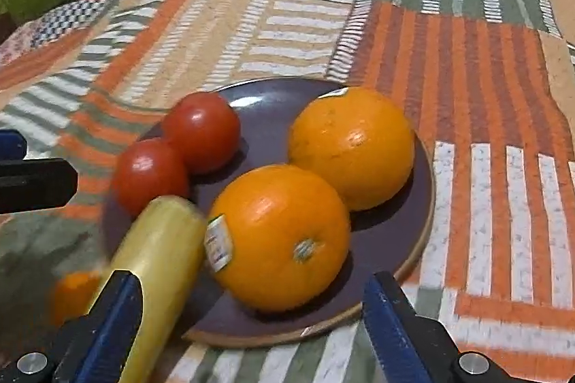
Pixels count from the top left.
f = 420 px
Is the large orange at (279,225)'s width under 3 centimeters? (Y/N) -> N.
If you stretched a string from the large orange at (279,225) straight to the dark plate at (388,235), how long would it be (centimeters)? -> 7.0 centimeters.
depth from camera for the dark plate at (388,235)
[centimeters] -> 19.9 centimeters.
